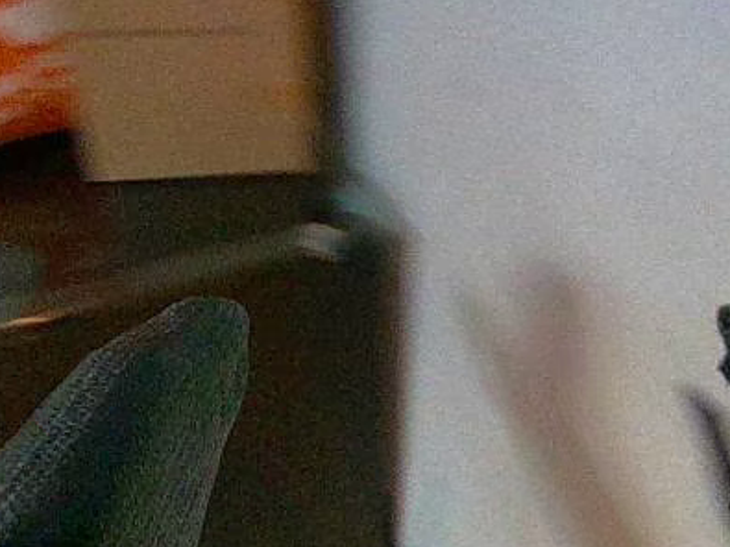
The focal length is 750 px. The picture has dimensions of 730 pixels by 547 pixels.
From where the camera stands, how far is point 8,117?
0.58m

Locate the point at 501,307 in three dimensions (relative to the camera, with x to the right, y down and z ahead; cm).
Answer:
(8.7, 2.1, 46.9)

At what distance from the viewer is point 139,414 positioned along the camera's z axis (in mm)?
72

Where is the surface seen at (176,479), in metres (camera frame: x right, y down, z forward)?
(-0.019, 0.021, 0.079)

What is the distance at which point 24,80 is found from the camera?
0.57 meters

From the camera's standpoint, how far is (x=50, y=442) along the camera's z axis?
67 millimetres

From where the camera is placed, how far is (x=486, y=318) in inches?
19.56

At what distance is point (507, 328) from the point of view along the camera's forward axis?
0.47 m

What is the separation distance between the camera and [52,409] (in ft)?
0.23

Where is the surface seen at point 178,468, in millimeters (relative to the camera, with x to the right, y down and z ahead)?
(-19, 20, 80)

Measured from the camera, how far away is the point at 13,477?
0.209 feet

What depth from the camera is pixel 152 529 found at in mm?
74
